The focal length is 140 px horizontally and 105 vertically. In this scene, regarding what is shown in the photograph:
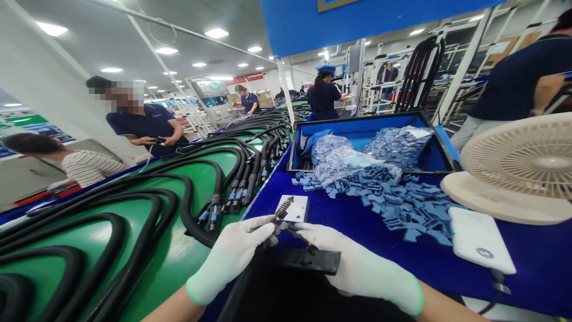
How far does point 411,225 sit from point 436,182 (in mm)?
265

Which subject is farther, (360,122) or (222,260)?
(360,122)

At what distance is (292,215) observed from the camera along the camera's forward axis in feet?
1.293

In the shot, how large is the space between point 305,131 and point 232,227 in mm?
820

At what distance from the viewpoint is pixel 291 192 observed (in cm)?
54.4

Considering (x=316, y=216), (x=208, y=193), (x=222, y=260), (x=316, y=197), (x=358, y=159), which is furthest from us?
(x=208, y=193)

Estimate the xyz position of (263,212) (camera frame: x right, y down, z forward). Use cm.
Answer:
(-9.2, 23.2, 48.1)

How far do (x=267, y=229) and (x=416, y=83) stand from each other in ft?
7.888

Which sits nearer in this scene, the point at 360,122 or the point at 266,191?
the point at 266,191

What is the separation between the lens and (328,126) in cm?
90.5

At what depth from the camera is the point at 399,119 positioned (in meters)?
0.710

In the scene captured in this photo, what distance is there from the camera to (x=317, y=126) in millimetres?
898

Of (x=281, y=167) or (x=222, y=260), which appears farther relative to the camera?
(x=281, y=167)

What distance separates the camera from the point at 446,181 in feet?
1.423

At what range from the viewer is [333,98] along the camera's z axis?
1934 millimetres

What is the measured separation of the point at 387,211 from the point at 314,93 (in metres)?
1.882

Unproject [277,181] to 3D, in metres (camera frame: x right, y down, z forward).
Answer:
(-0.055, 0.123, 0.618)

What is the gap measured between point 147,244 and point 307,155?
0.778 metres

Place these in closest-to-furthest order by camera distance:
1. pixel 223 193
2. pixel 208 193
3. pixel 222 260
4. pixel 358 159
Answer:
1. pixel 222 260
2. pixel 358 159
3. pixel 223 193
4. pixel 208 193

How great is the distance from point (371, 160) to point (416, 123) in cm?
43.0

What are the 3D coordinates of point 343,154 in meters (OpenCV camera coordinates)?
(0.229, -0.036, 0.603)

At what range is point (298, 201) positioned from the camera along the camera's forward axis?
0.436 m

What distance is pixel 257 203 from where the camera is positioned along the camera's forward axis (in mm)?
532
